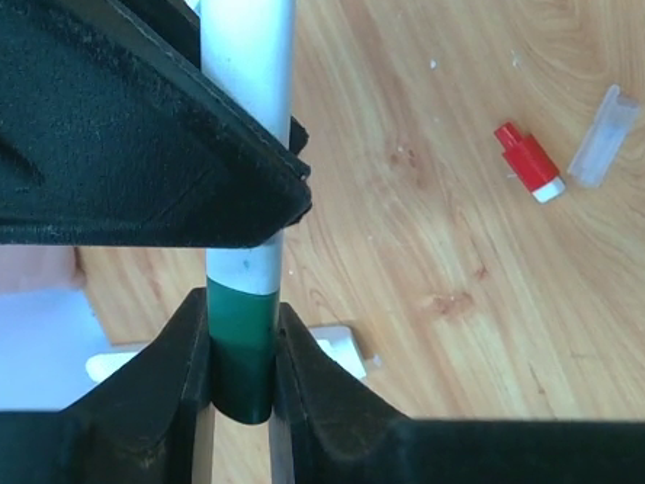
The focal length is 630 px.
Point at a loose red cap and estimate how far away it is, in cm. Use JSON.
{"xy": [528, 159], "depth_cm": 29.0}
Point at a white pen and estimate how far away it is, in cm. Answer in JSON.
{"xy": [247, 34], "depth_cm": 8.4}
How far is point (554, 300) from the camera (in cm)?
32.2
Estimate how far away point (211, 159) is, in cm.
8.1
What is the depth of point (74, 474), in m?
0.038
